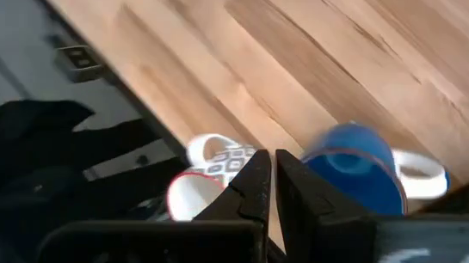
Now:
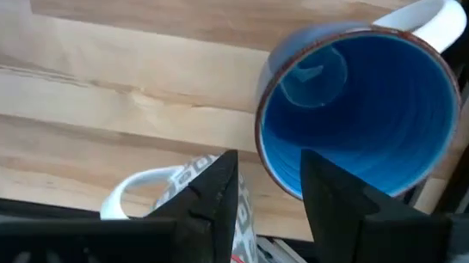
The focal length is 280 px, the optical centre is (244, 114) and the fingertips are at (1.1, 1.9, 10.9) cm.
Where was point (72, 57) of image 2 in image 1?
[224, 42]
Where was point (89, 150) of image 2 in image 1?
[192, 95]
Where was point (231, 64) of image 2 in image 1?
[308, 109]
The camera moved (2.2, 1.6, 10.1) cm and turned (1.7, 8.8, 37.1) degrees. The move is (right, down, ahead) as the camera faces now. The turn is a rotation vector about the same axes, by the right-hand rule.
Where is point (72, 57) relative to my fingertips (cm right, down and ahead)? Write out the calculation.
Same point in image 1: (224, 42)
Lens distortion: small
Without the rotation = (224, 42) rotated by (-1.7, -8.8, -37.1) degrees = (145, 89)
Shift in x = 145 - 72 = 73 px
Pixels from centre = 145 - 244 = -99 px
Depth = (focal length × move right - pixels from centre × move ahead) / shift = (280 × 2.2 - (-99) × 10.1) / 73 = (616 - (-999.9)) / 73 = 1615.9 / 73 = 22.1 cm
Right of the camera ≈ -13.7 cm
Down from the camera ≈ -4.6 cm
From the fingertips = (right, down, depth) - fingertips = (-13.7, -4.6, 22.1) - (1.1, 1.9, 10.9) = (-14.8, -6.5, 11.2) cm
Between the fingers? no
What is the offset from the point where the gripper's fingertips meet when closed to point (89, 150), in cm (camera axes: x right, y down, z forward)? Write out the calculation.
Same point in image 1: (192, 95)
Lens distortion: small
Without the rotation = (192, 95) rotated by (-1.7, -8.8, -37.1) degrees = (150, 153)
Shift in x = 150 - 89 = 61 px
Pixels from centre = 150 - 244 = -94 px
Depth = (focal length × move right - pixels from centre × move ahead) / shift = (280 × 2.2 - (-94) × 10.1) / 61 = (616 - (-949.4)) / 61 = 1565.4 / 61 = 25.7 cm
Right of the camera = (x - centre x) × depth / focal length = (89 - 244) × 25.7 / 280 = -14.2 cm
Down from the camera = (y - centre y) × depth / focal length = (150 - 114) × 25.7 / 280 = 3.3 cm
From the fingertips = (right, down, depth) - fingertips = (-14.2, 3.3, 25.7) - (1.1, 1.9, 10.9) = (-15.3, 1.4, 14.8) cm
Between the fingers? no
